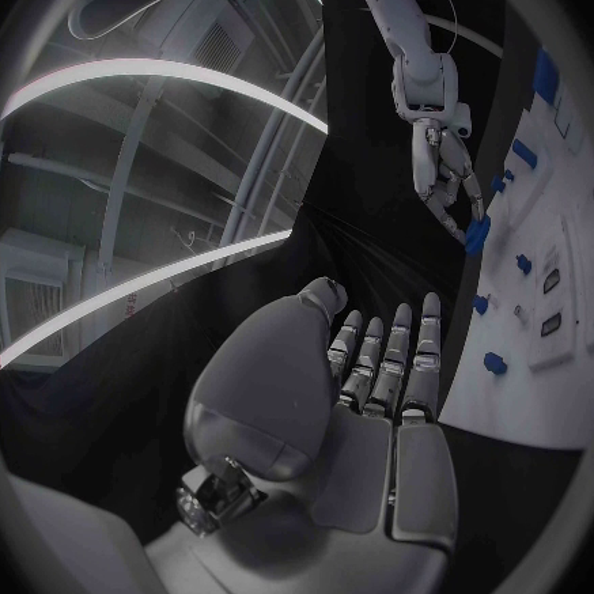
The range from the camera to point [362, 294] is 1.1 m.
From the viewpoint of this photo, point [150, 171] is 1.5 m away.
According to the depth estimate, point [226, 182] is 2.2 m from the camera.
